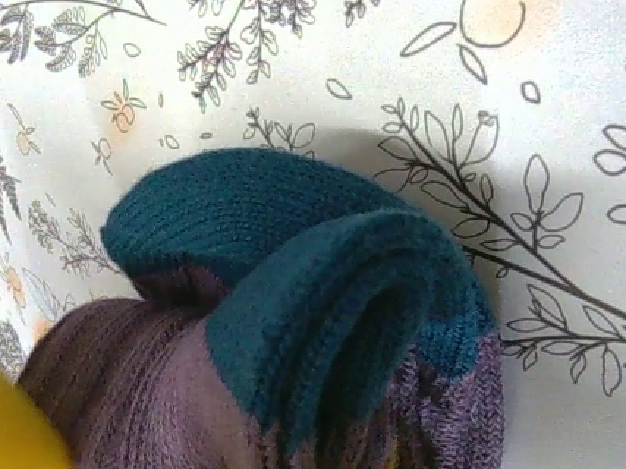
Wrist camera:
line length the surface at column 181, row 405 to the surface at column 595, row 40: 7.3 centimeters
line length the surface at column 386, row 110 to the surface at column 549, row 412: 5.4 centimeters
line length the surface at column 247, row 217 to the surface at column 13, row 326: 20.0 centimeters
